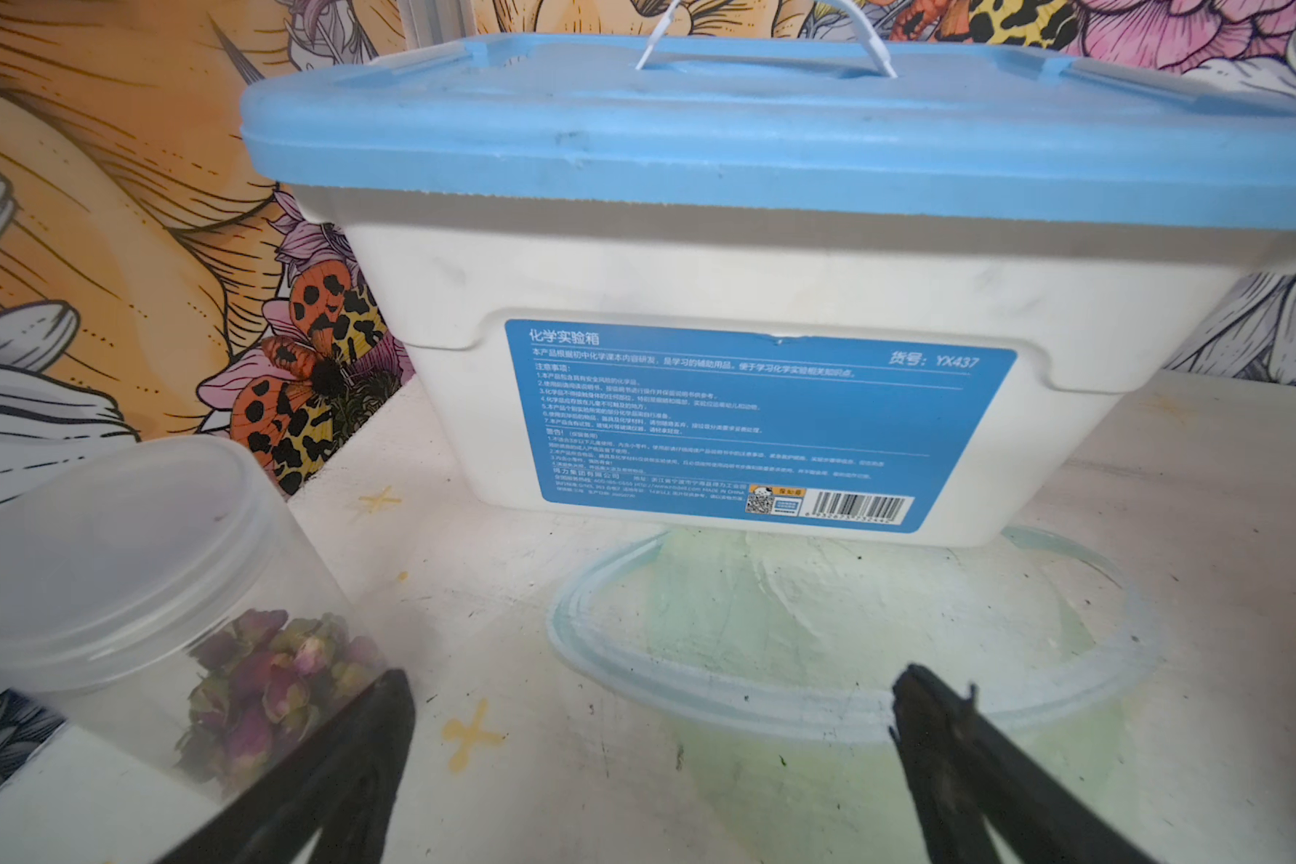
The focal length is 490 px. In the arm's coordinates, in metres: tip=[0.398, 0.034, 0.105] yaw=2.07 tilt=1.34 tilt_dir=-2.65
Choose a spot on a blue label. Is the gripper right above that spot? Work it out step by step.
Blue label: pixel (813, 431)
Going straight down, the gripper lands at: (656, 838)
Offset right in the picture ≈ 0.061 m
Offset up in the picture ≈ 0.103 m
Picture right, in the arm's axes = (cos(yaw), sin(yaw)) = (cos(2.07), sin(2.07)) = (-0.479, 0.878)
Picture up, in the arm's axes = (-sin(yaw), cos(yaw)) = (-0.878, -0.479)
Move = offset right × picture right + offset up × picture up = 0.061 × (-0.479, 0.878) + 0.103 × (-0.878, -0.479) = (-0.120, 0.004) m
Target = tip + move = (0.398, 0.034) + (-0.120, 0.004) = (0.278, 0.038) m
Distance to move = √((-0.120)² + 0.004²) = 0.120 m
Lined up (within 0.02 m)? 0.120 ≥ 0.02, so no
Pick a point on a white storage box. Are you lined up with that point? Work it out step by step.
White storage box: pixel (799, 292)
Going straight down, the gripper lands at: (656, 838)
Offset right in the picture ≈ 0.042 m
Offset up in the picture ≈ 0.099 m
Picture right, in the arm's axes = (cos(yaw), sin(yaw)) = (cos(2.07), sin(2.07)) = (-0.479, 0.878)
Picture up, in the arm's axes = (-sin(yaw), cos(yaw)) = (-0.878, -0.479)
Move = offset right × picture right + offset up × picture up = 0.042 × (-0.479, 0.878) + 0.099 × (-0.878, -0.479) = (-0.107, -0.011) m
Target = tip + move = (0.398, 0.034) + (-0.107, -0.011) = (0.291, 0.023) m
Distance to move = √((-0.107)² + (-0.011)²) = 0.108 m
Lined up (within 0.02 m)? 0.108 ≥ 0.02, so no
